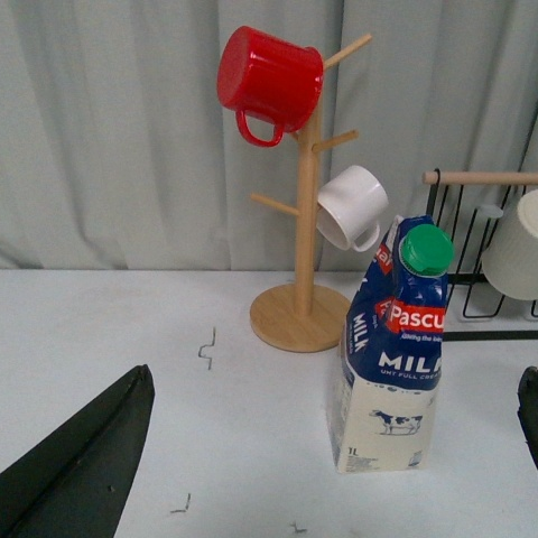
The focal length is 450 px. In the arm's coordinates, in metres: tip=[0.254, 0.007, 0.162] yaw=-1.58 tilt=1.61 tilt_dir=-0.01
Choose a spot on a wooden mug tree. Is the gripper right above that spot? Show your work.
Wooden mug tree: pixel (308, 258)
Where the gripper would land: below the picture
Gap right in the picture ≈ 0.020 m
Gap up in the picture ≈ 0.357 m
Picture right, in the arm's axes = (cos(yaw), sin(yaw)) = (cos(-1.58), sin(-1.58)) = (-0.009, -1.000)
Picture up, in the arm's axes = (-sin(yaw), cos(yaw)) = (1.000, -0.009)
Move = gap right × picture right + gap up × picture up = 0.020 × (-0.009, -1.000) + 0.357 × (1.000, -0.009) = (0.357, -0.023) m
Target = tip + move = (0.254, 0.007) + (0.357, -0.023) = (0.611, -0.016) m
Distance to move = √(0.357² + (-0.023)²) = 0.358 m
Lined up (within 0.02 m)? 0.358 ≥ 0.02, so no
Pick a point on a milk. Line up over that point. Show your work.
Milk: pixel (393, 349)
Where the gripper would land: below the picture
Gap right in the picture ≈ 0.062 m
Gap up in the picture ≈ 0.146 m
Picture right, in the arm's axes = (cos(yaw), sin(yaw)) = (cos(-1.58), sin(-1.58)) = (-0.009, -1.000)
Picture up, in the arm's axes = (-sin(yaw), cos(yaw)) = (1.000, -0.009)
Move = gap right × picture right + gap up × picture up = 0.062 × (-0.009, -1.000) + 0.146 × (1.000, -0.009) = (0.145, -0.063) m
Target = tip + move = (0.254, 0.007) + (0.145, -0.063) = (0.399, -0.056) m
Distance to move = √(0.145² + (-0.063)²) = 0.158 m
Lined up before moving (within 0.02 m)? 0.158 ≥ 0.02, so no
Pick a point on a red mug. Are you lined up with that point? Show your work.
Red mug: pixel (270, 73)
Where the gripper would land: below the picture
Gap right in the picture ≈ -0.024 m
Gap up in the picture ≈ 0.307 m
Picture right, in the arm's axes = (cos(yaw), sin(yaw)) = (cos(-1.58), sin(-1.58)) = (-0.009, -1.000)
Picture up, in the arm's axes = (-sin(yaw), cos(yaw)) = (1.000, -0.009)
Move = gap right × picture right + gap up × picture up = -0.024 × (-0.009, -1.000) + 0.307 × (1.000, -0.009) = (0.307, 0.021) m
Target = tip + move = (0.254, 0.007) + (0.307, 0.021) = (0.561, 0.028) m
Distance to move = √(0.307² + 0.021²) = 0.308 m
Lined up (within 0.02 m)? 0.308 ≥ 0.02, so no
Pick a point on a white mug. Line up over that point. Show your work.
White mug: pixel (353, 204)
Where the gripper would land: below the picture
Gap right in the picture ≈ 0.063 m
Gap up in the picture ≈ 0.365 m
Picture right, in the arm's axes = (cos(yaw), sin(yaw)) = (cos(-1.58), sin(-1.58)) = (-0.009, -1.000)
Picture up, in the arm's axes = (-sin(yaw), cos(yaw)) = (1.000, -0.009)
Move = gap right × picture right + gap up × picture up = 0.063 × (-0.009, -1.000) + 0.365 × (1.000, -0.009) = (0.364, -0.066) m
Target = tip + move = (0.254, 0.007) + (0.364, -0.066) = (0.618, -0.059) m
Distance to move = √(0.364² + (-0.066)²) = 0.370 m
Lined up before moving (within 0.02 m)? 0.370 ≥ 0.02, so no
